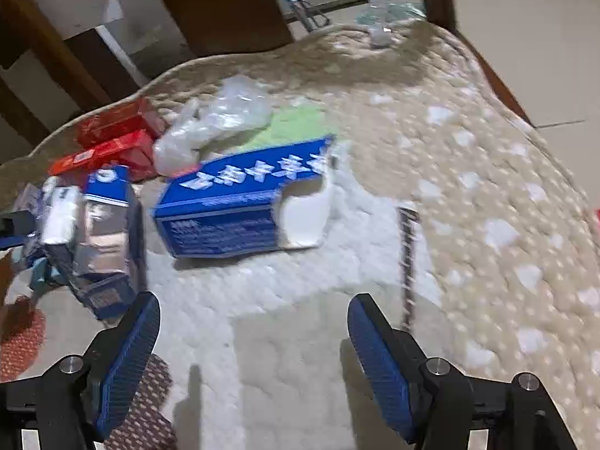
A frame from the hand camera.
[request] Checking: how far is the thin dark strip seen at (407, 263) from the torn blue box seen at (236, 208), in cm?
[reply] 9.2 cm
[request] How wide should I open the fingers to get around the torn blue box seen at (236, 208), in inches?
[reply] Just about 2.5 in.
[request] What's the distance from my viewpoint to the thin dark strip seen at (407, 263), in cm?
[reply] Maybe 15.4 cm.
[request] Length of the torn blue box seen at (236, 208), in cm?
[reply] 10.3 cm, roughly.
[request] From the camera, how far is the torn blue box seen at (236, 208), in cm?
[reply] That's 17.6 cm.
